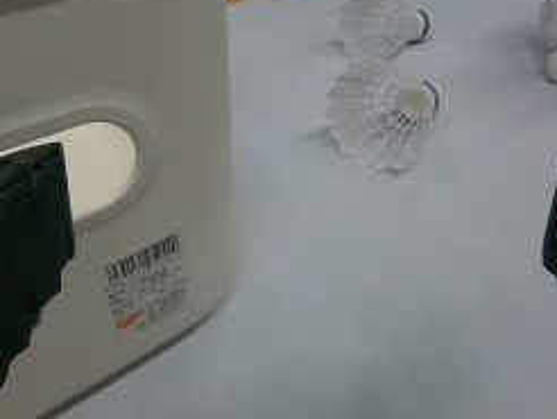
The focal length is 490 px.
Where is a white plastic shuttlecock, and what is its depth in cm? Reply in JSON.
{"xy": [383, 105], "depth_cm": 29.4}
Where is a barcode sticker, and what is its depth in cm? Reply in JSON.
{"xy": [143, 277], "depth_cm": 15.7}
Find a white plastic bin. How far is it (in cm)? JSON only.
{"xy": [71, 39], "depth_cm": 10.9}
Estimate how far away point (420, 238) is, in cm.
23.8
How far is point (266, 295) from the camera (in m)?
0.212
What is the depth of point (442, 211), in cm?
25.4
